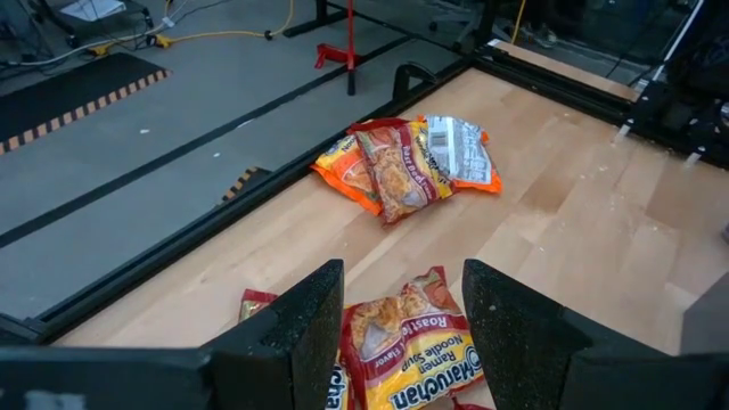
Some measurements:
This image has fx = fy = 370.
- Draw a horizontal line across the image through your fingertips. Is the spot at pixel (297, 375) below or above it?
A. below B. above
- A. below
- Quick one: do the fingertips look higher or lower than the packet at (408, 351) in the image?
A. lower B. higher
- B. higher
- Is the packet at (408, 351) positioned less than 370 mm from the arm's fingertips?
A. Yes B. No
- A. Yes
